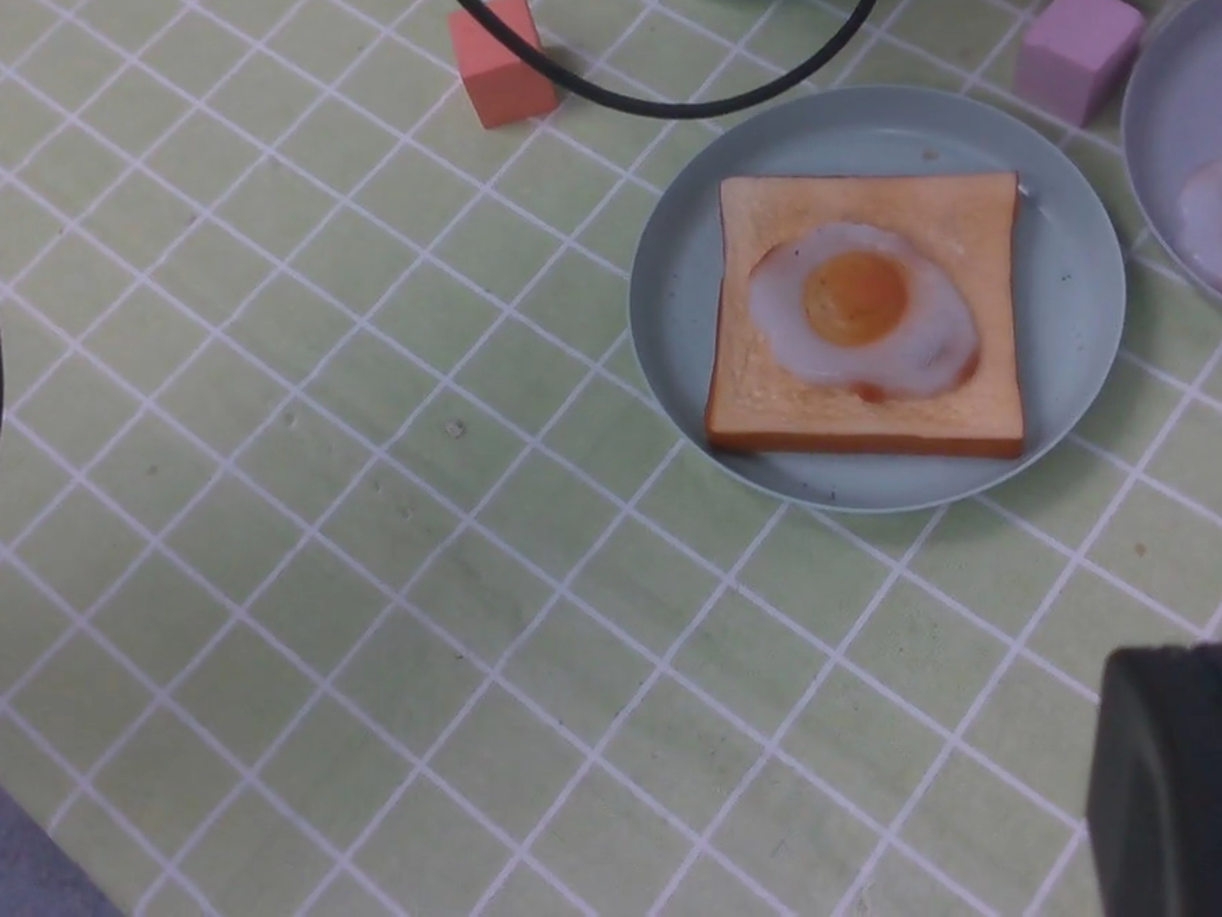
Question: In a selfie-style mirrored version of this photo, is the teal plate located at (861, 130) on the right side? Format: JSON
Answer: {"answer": "no"}

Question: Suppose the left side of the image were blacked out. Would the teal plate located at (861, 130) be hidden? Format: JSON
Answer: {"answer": "no"}

